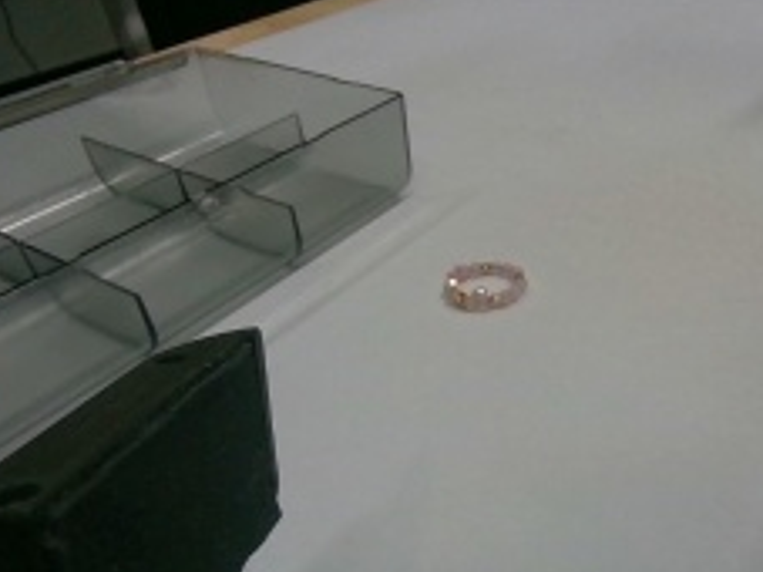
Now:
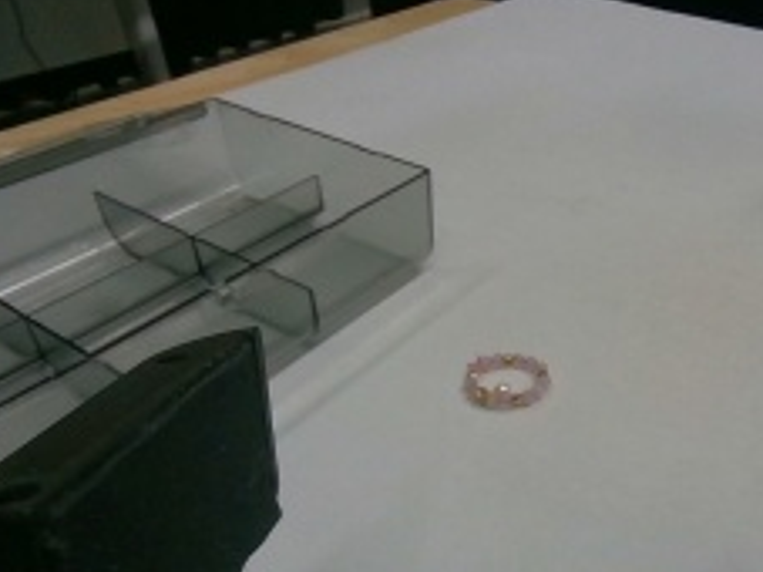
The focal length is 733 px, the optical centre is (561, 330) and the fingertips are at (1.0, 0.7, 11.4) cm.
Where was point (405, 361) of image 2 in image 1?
[386, 276]
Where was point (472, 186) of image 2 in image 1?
[449, 123]
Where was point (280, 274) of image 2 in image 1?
[261, 195]
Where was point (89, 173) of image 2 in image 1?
[75, 119]
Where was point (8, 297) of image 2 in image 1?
[4, 231]
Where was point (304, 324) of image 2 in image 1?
[287, 247]
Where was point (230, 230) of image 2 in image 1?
[214, 162]
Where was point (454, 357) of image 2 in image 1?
[433, 268]
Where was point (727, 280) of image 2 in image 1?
[701, 192]
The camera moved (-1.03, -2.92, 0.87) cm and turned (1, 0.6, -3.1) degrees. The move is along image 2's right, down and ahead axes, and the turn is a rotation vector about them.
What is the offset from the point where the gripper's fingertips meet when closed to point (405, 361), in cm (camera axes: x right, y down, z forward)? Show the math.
Same point in image 1: (386, 276)
Lens distortion: small
Without the rotation = (386, 276) rotated by (-1, -0.6, 3.1) degrees = (381, 279)
Disparity in y = 279 - 361 = -82 px
Pixels from centre = 279 - 330 = -51 px
Depth = (focal length * move down - pixels from centre * move ahead) / disparity = (733 * (-2.92) - (-51) * 0.87) / (-82) = (-2140.36 - (-44.37)) / (-82) = -2095.99 / (-82) = 25.6 cm
Right of the camera = (x - centre x) * depth / focal length = (405 - 561) * 25.6 / 733 = -5.4 cm
Down from the camera = (y - centre y) * depth / focal length = (361 - 330) * 25.6 / 733 = 1.1 cm
From the fingertips = (right, down, depth) - fingertips = (-5.4, 1.1, 25.6) - (1.0, 0.7, 11.4) = (-6.4, 0.4, 14.2) cm
Between the fingers? no
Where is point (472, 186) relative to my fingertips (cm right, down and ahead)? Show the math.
Same point in image 1: (449, 123)
Lens distortion: small
Without the rotation = (449, 123) rotated by (-1, -0.6, 3.1) degrees = (453, 130)
Disparity in y = 130 - 186 = -56 px
Pixels from centre = 130 - 330 = -200 px
Depth = (focal length * move down - pixels from centre * move ahead) / disparity = (733 * (-2.92) - (-200) * 0.87) / (-56) = (-2140.36 - (-174)) / (-56) = -1966.36 / (-56) = 35.1 cm
Right of the camera = (x - centre x) * depth / focal length = (472 - 561) * 35.1 / 733 = -4.3 cm
Down from the camera = (y - centre y) * depth / focal length = (186 - 330) * 35.1 / 733 = -6.9 cm
From the fingertips = (right, down, depth) - fingertips = (-4.3, -6.9, 35.1) - (1.0, 0.7, 11.4) = (-5.3, -7.6, 23.7) cm
Between the fingers? no
